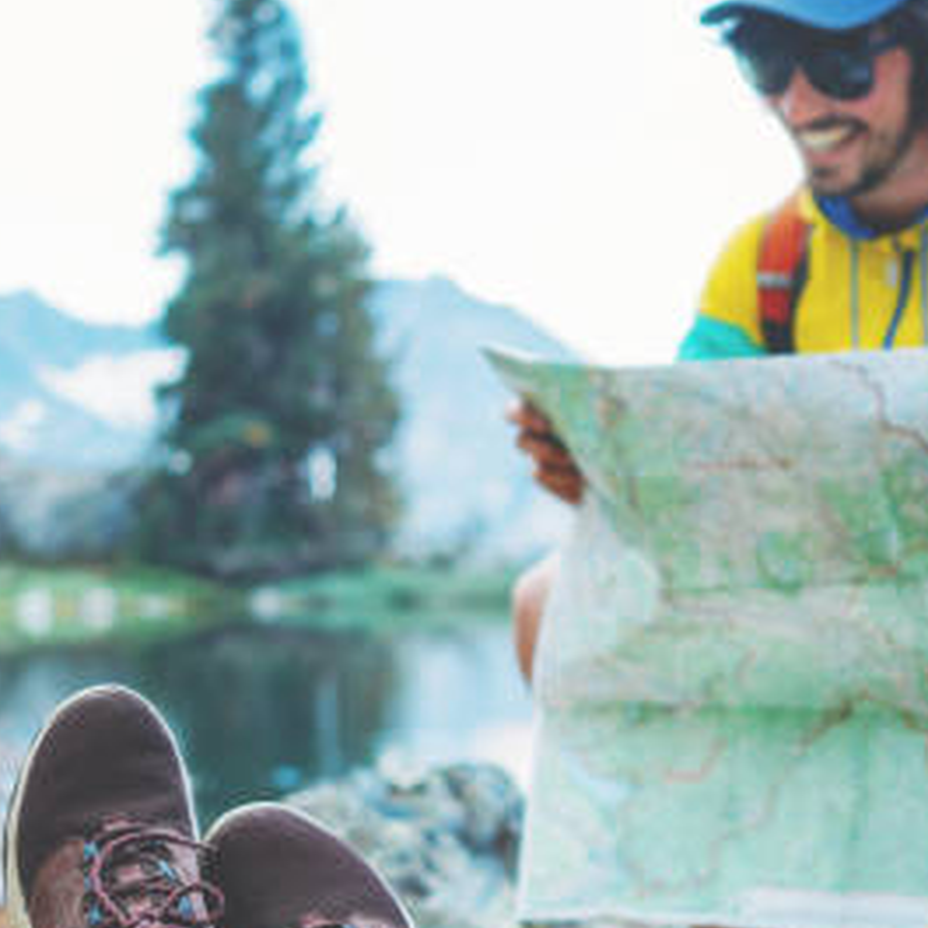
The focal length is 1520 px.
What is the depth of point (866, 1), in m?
1.162
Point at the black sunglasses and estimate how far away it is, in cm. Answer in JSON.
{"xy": [810, 57], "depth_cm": 118.5}
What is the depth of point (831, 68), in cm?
118.0
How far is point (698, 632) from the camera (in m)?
1.119
